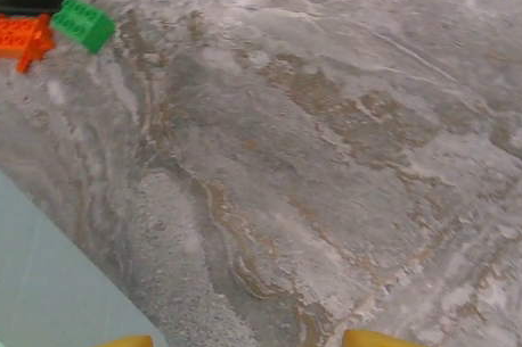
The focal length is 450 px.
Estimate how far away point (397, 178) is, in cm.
24.9
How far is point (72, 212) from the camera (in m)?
0.333
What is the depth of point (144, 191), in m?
0.313
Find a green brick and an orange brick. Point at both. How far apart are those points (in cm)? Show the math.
Green brick: at (84, 23), depth ≈ 36.8 cm
Orange brick: at (7, 38), depth ≈ 40.2 cm
Difference across the image ≈ 8.3 cm
Depth difference = 40.2 − 36.8 = 3.4 cm
Straight-line distance = √(difference across the image² + depth difference²) = √(8.3² + 3.4²) = 9.0 cm
